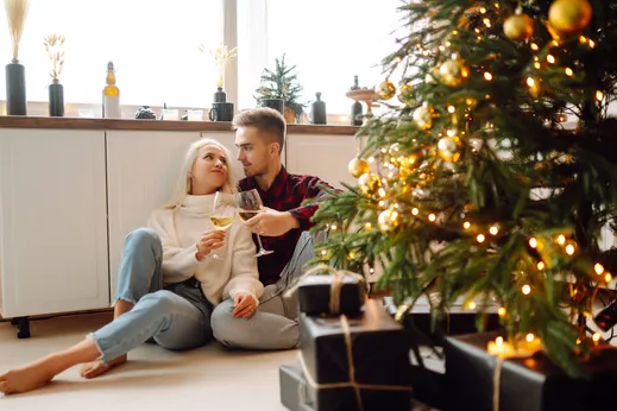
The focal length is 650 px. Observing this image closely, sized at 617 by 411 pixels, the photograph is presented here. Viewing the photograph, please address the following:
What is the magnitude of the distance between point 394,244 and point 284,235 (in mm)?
1199

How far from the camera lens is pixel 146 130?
2.70 meters

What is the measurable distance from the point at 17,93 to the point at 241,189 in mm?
1008

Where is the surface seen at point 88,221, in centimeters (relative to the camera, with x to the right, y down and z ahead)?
(-89, 6, 261)

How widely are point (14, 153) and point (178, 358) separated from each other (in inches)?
40.5

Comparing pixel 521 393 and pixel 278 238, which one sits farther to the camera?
pixel 278 238

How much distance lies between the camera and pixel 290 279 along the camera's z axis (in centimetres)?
245

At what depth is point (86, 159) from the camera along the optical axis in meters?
2.60

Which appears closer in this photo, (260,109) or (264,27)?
(260,109)

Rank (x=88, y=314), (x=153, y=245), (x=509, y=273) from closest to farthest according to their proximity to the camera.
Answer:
(x=509, y=273) < (x=153, y=245) < (x=88, y=314)

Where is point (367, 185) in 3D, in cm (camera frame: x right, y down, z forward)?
(15, -5, 160)

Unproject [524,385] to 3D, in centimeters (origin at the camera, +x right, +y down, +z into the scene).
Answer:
(42, 35, 125)

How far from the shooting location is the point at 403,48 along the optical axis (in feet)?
5.24

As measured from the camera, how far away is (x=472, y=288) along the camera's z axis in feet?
4.15

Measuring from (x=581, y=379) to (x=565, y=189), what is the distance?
1.24ft

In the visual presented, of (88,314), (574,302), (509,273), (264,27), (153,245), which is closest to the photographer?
(509,273)

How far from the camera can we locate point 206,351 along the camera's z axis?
2.32m

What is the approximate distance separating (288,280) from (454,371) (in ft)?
3.56

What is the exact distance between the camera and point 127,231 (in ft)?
8.77

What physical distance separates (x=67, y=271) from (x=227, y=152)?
80cm

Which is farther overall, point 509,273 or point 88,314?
point 88,314

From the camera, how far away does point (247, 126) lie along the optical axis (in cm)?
260

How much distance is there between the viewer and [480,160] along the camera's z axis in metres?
1.36
